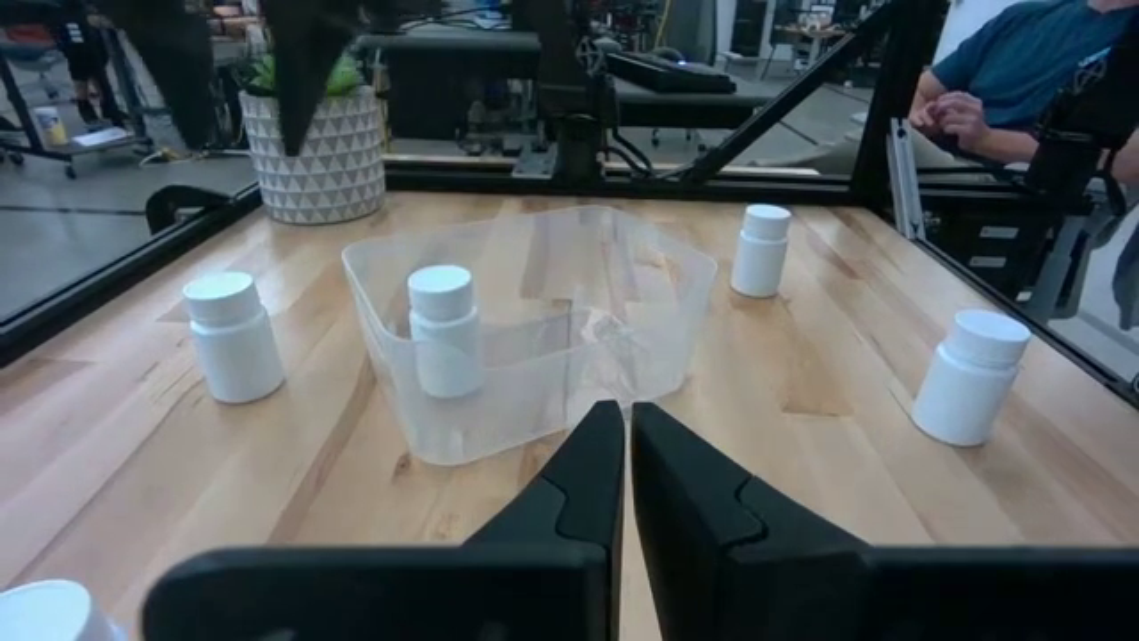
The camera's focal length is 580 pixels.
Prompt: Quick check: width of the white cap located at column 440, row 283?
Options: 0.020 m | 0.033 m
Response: 0.033 m

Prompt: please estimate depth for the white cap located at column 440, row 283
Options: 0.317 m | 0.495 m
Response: 0.317 m

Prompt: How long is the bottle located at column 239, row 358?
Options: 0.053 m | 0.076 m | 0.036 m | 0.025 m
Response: 0.076 m

